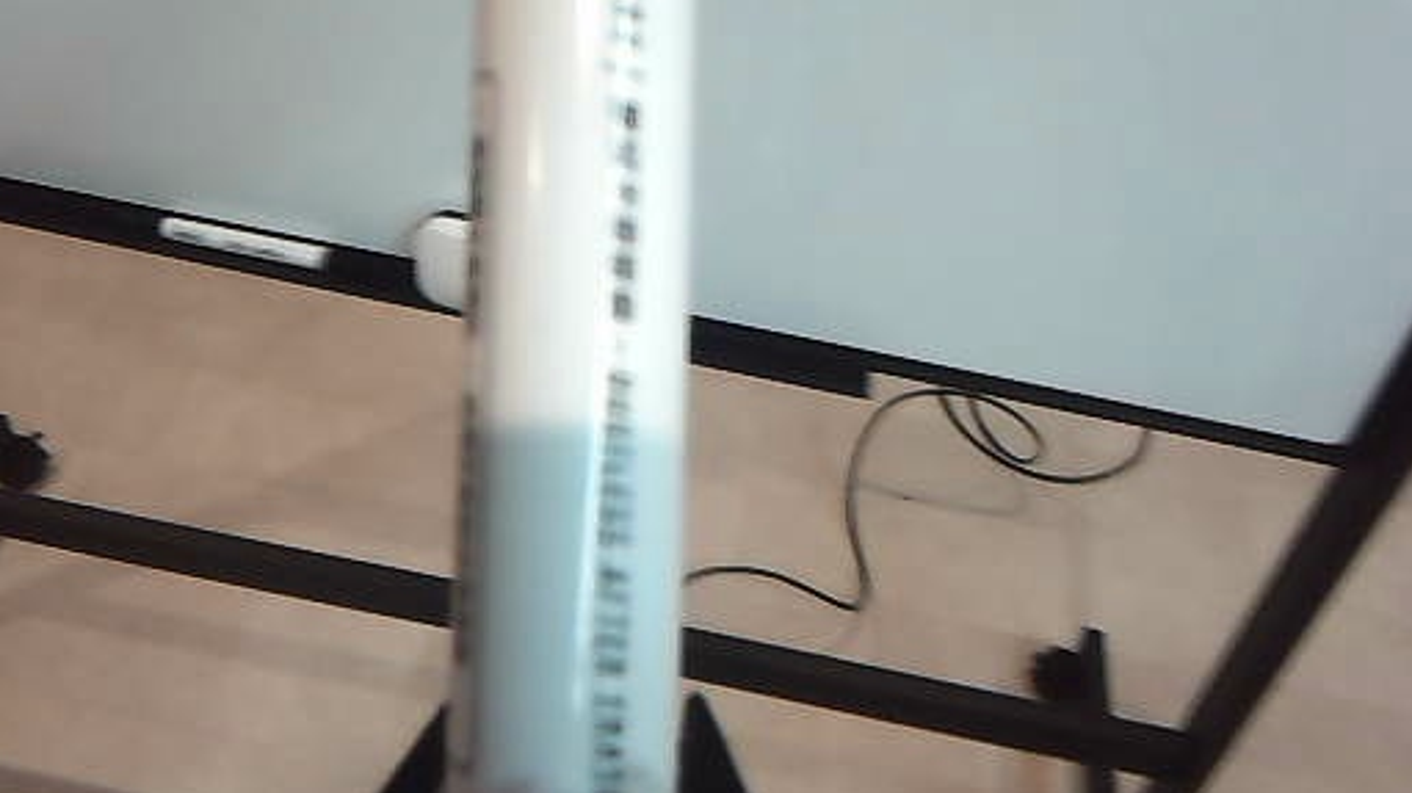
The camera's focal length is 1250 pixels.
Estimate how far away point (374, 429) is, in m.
1.57
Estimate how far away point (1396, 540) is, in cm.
155.7
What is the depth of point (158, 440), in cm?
153.2
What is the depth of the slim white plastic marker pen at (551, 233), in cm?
8.3
